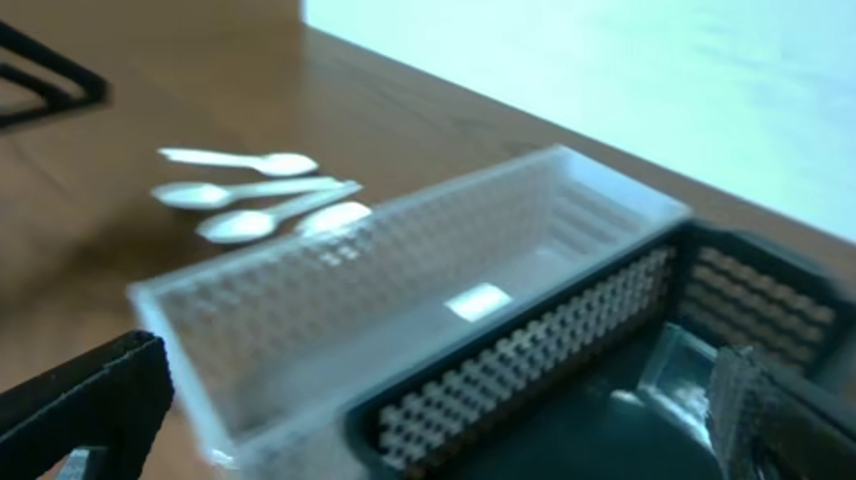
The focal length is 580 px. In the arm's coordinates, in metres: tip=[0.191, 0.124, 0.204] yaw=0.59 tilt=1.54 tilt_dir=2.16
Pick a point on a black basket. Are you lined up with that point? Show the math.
Black basket: at (493, 424)
Going straight down, the gripper lands: below the image
Error right in the image ≈ 0.035 m
Error up in the image ≈ 0.164 m
Image right, in the arm's axes = (cos(yaw), sin(yaw)) = (cos(0.59), sin(0.59)) = (0.831, 0.556)
Image up, in the arm's axes = (-sin(yaw), cos(yaw)) = (-0.556, 0.831)
Move = error right × image right + error up × image up = 0.035 × (0.831, 0.556) + 0.164 × (-0.556, 0.831) = (-0.062, 0.156) m
Goal = tip + move = (0.191, 0.124) + (-0.062, 0.156) = (0.129, 0.280) m
Distance to move = √((-0.062)² + 0.156²) = 0.168 m
Lined up (within 0.02 m)? 0.168 ≥ 0.02, so no
